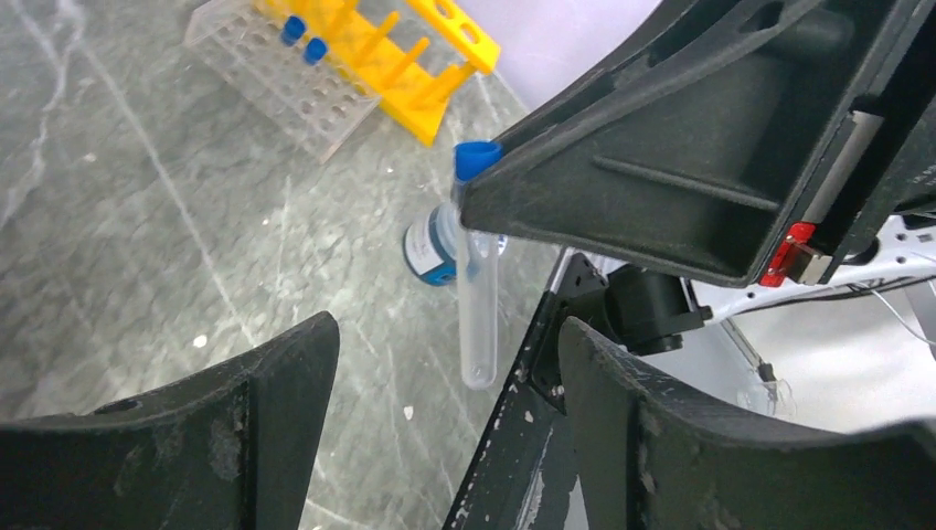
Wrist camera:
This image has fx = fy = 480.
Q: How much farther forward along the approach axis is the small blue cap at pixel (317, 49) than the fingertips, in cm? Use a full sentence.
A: Ignoring sideways offset, the small blue cap at pixel (317, 49) is ahead of the fingertips along the approach axis by 23.9cm.
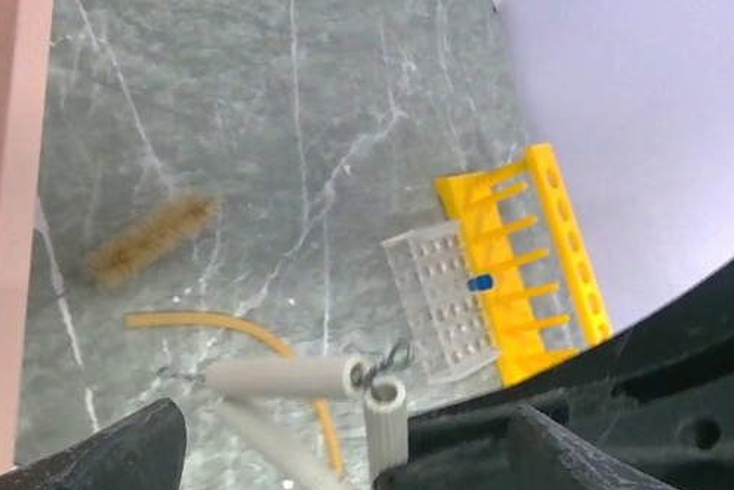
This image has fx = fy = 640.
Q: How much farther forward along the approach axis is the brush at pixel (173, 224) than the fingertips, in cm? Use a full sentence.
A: Ignoring sideways offset, the brush at pixel (173, 224) is ahead of the fingertips along the approach axis by 23.4cm.
